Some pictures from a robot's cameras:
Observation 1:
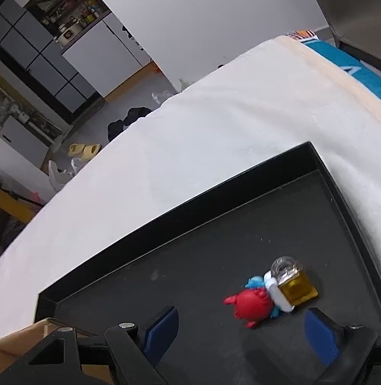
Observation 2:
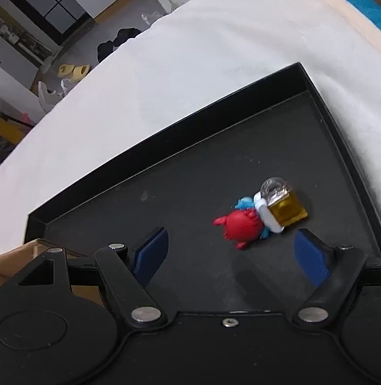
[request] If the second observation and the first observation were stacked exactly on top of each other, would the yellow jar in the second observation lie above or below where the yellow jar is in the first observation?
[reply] above
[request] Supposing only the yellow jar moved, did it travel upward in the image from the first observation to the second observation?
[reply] yes
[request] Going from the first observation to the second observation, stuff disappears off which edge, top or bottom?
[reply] top
